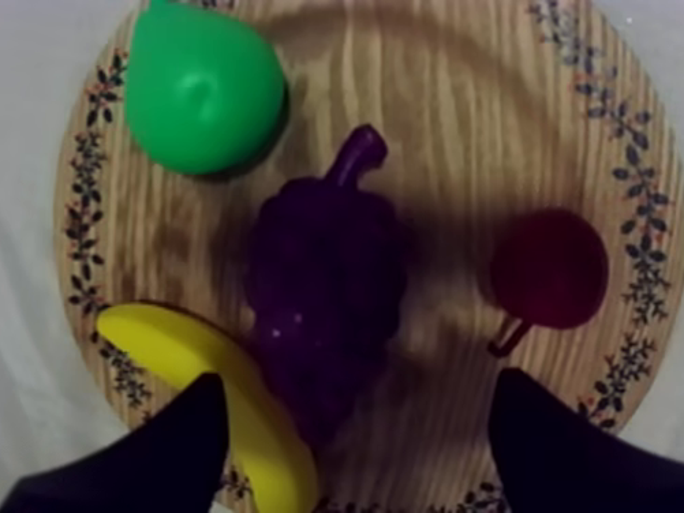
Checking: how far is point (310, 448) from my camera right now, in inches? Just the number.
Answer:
9.4
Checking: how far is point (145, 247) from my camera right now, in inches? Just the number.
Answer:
10.6
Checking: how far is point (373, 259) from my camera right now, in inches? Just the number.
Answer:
8.2
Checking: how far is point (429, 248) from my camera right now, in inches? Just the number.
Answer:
9.6
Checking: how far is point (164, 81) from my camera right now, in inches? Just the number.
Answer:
7.6
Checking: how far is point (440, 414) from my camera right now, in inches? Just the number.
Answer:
10.1
